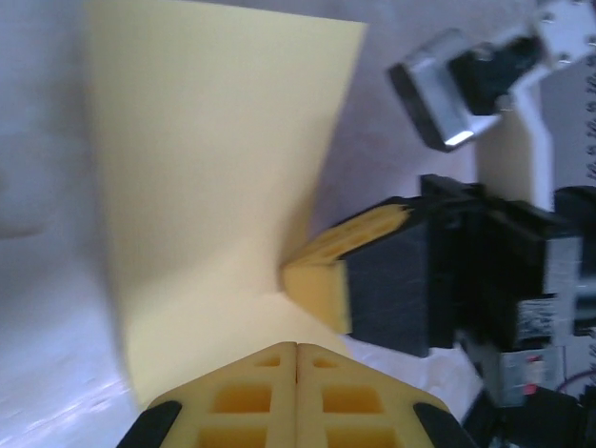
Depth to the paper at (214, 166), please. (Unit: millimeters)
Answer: 150 mm
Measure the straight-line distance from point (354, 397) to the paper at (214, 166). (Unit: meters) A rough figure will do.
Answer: 0.11 m
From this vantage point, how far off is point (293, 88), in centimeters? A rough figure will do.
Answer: 18 cm
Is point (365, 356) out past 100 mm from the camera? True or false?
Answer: true
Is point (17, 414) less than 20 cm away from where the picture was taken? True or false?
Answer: true
